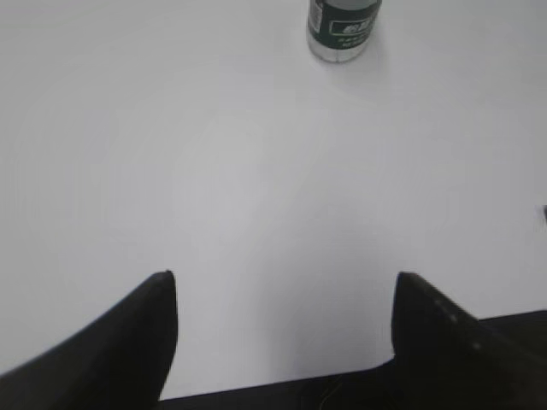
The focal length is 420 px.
Gripper aimed at the bottle, within 4 cm? Answer: No
How far forward, along the gripper's axis, is the bottle from the tips of the jaws? Tell me briefly. Answer: Around 26.1 cm forward.
